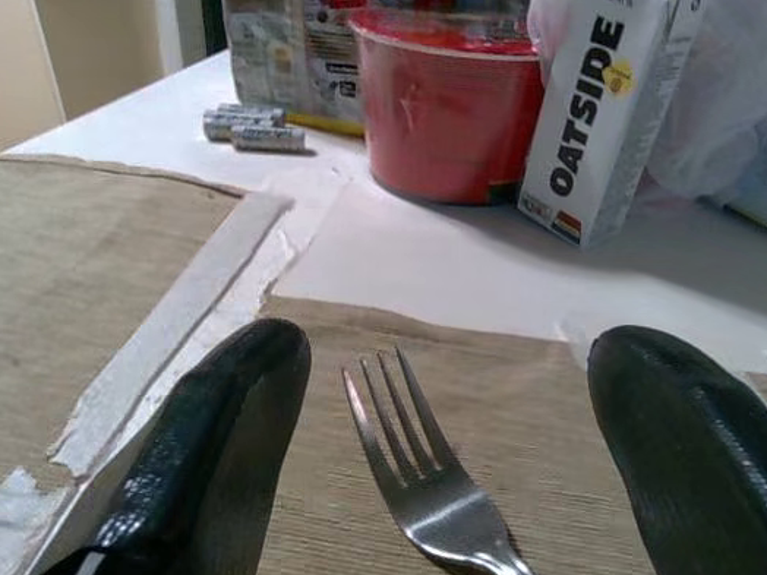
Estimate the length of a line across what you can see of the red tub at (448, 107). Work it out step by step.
Actual size ~ 9.3 cm
Edges: (362, 102), (538, 113)
Size in pixels = sqrt((538 - 362)**2 + (113 - 102)**2) = 176 px
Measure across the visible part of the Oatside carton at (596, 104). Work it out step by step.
Actual size ~ 5.2 cm
Edges: (546, 91), (661, 122)
Size in pixels = sqrt((661 - 546)**2 + (122 - 91)**2) = 119 px
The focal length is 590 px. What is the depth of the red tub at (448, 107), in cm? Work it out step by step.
Distance = focal length * actual size / size in pixels = 590 * 9.3 / 176 = 31.2 cm
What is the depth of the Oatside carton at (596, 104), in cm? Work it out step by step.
Distance = focal length * actual size / size in pixels = 590 * 5.2 / 119 = 25.8 cm
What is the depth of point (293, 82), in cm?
39.6
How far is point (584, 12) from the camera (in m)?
0.24
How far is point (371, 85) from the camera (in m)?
0.30
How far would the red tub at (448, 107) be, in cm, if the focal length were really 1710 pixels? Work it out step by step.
Distance = focal length * actual size / size in pixels = 1710 * 9.3 / 176 = 90.4 cm
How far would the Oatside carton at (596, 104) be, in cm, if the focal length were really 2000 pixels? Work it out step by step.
Distance = focal length * actual size / size in pixels = 2000 * 5.2 / 119 = 87.4 cm
